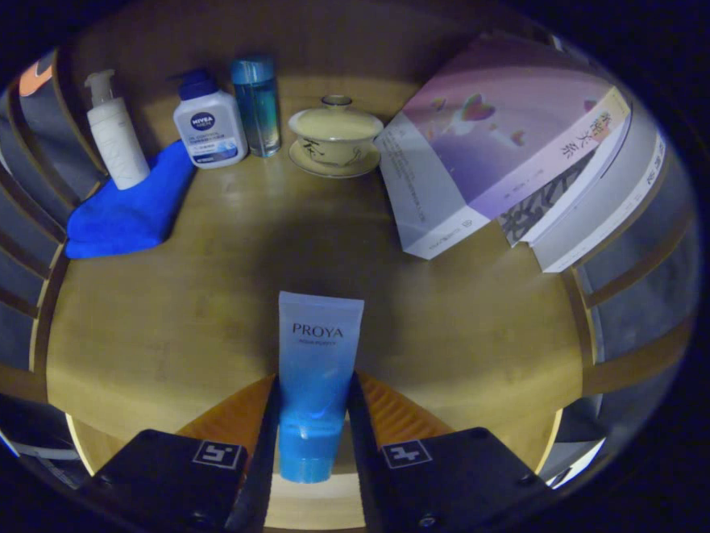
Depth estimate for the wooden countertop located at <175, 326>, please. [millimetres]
Looks like 140 millimetres.
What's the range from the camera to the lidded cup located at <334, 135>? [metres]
About 0.176 metres from the camera.
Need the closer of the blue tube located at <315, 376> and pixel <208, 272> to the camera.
The blue tube located at <315, 376> is nearer the lens.
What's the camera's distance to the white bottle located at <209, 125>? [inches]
Depth: 6.6 inches.
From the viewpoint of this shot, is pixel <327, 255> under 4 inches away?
no
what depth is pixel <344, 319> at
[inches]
Depth: 4.6 inches.
